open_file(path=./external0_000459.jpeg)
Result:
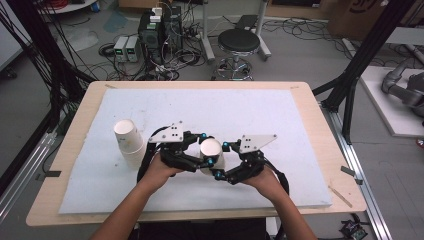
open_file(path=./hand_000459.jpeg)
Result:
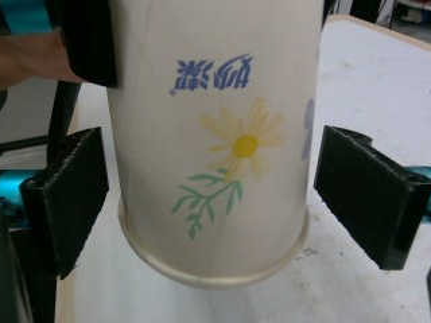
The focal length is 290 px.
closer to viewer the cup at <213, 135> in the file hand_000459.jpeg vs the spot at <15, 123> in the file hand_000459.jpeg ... cup at <213, 135> in the file hand_000459.jpeg
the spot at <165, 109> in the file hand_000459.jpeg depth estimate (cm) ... 8
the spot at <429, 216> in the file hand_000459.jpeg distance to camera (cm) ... 8
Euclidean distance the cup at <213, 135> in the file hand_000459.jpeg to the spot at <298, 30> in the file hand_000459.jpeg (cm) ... 3
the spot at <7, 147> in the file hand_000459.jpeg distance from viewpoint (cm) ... 134
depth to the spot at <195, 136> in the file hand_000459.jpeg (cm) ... 8
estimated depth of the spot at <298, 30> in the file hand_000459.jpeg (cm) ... 7
